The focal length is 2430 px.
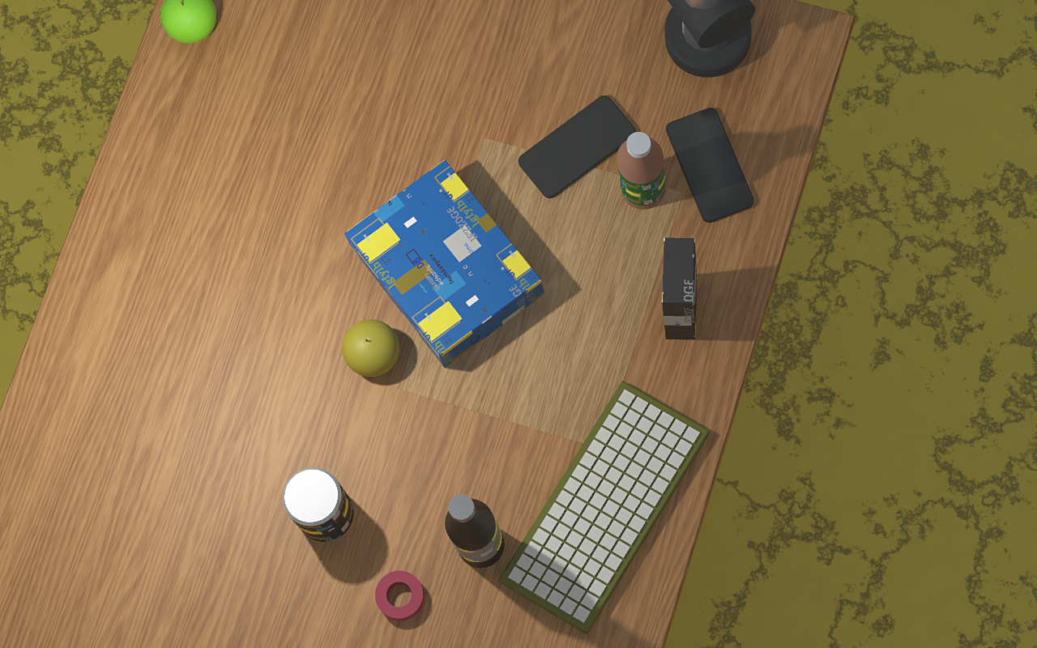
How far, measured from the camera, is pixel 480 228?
3123mm

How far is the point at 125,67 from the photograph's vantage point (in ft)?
13.486

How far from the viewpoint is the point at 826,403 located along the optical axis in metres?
3.844

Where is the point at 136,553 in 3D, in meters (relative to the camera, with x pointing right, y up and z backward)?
(-0.488, -0.294, -3.107)

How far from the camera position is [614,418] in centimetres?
308.5

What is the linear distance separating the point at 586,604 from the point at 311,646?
1.153 ft

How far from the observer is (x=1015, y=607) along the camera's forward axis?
3729 millimetres

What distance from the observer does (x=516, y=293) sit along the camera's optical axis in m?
3.094

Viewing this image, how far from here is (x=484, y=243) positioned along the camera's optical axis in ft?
10.226

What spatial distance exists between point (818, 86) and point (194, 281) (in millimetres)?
862

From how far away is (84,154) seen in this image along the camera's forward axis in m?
4.073

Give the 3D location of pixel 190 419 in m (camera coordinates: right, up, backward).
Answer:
(-0.425, -0.123, -3.151)

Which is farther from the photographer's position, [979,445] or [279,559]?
[979,445]

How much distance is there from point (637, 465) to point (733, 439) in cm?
79.8

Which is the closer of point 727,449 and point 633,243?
point 633,243

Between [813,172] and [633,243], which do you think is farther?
[813,172]

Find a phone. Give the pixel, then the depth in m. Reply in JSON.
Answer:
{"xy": [710, 165], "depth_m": 3.178}

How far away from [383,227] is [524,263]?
19.0cm
